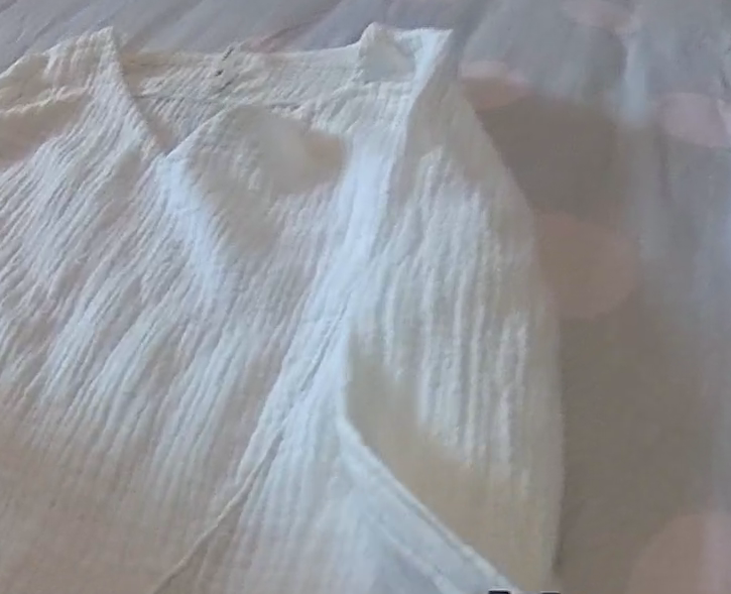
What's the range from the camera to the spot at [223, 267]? 33.8 centimetres
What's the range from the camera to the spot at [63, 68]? 47.9 centimetres
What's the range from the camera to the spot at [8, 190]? 39.7 centimetres
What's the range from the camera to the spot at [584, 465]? 27.0 centimetres
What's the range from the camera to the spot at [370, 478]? 23.8 centimetres
